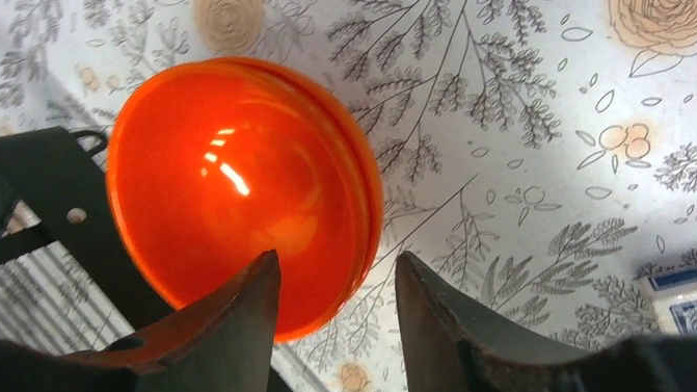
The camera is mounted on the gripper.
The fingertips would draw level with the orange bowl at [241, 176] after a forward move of 0.057 meters.
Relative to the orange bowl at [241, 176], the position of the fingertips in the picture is lower.
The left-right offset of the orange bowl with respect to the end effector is 0.043 meters to the left.
